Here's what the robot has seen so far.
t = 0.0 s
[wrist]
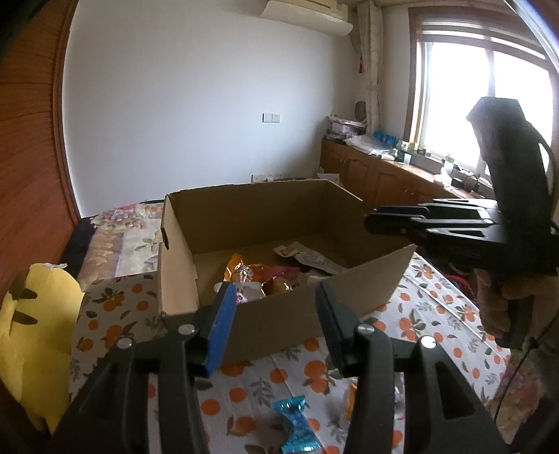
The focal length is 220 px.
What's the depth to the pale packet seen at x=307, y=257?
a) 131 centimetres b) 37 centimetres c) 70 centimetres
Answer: b
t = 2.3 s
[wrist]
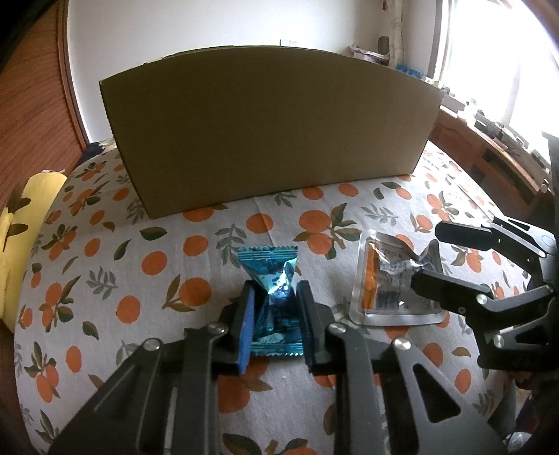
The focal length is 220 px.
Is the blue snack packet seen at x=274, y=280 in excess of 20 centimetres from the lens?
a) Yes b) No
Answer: b
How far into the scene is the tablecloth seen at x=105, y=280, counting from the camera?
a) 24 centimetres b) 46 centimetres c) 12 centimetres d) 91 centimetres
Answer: c
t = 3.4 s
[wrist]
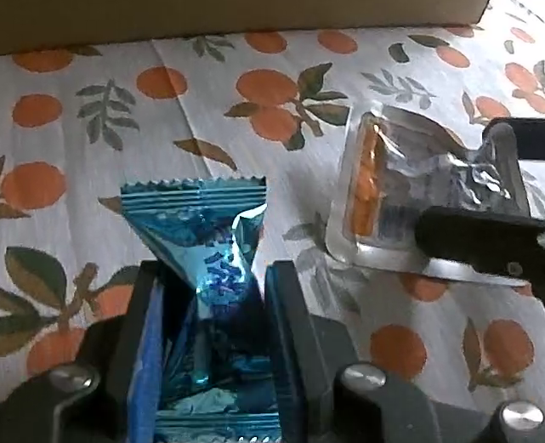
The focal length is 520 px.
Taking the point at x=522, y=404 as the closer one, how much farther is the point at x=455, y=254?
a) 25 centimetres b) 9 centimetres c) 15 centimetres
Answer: b
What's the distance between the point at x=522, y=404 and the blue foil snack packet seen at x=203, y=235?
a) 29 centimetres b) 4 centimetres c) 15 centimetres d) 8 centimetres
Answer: d
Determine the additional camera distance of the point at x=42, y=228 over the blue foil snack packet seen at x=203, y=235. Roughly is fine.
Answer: 3 centimetres
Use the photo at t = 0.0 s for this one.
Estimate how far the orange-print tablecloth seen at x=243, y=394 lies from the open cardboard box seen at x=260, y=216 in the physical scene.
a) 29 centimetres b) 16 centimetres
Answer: a
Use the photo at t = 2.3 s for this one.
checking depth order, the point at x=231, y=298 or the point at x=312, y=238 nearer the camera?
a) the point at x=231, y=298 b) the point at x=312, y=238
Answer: a
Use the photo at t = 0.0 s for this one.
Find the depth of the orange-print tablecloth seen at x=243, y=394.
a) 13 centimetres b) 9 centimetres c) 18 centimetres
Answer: c
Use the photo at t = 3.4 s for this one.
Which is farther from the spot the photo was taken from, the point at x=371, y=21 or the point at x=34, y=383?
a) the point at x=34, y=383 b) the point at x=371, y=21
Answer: b
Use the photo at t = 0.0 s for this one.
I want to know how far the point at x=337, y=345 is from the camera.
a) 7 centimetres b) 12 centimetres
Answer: a
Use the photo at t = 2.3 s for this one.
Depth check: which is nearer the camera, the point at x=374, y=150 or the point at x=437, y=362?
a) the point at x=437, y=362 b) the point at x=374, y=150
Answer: a
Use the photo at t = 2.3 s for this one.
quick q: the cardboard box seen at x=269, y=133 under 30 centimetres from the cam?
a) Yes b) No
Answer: a
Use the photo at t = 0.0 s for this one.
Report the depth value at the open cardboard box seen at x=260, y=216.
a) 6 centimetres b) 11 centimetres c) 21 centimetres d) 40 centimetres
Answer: d
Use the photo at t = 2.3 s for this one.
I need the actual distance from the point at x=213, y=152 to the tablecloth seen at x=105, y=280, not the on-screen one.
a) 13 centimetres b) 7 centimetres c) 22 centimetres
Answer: a
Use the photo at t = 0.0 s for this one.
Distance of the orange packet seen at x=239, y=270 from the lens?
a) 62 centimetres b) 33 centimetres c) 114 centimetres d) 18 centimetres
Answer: b
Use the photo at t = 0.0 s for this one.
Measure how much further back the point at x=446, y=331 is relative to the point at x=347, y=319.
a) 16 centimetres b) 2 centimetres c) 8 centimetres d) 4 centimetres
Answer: a
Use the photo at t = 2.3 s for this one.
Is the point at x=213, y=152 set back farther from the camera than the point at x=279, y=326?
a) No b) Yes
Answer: b
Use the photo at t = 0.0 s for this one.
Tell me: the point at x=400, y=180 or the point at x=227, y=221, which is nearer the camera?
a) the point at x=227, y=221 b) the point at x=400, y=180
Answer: a
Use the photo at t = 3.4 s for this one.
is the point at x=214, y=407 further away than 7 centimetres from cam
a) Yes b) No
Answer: a
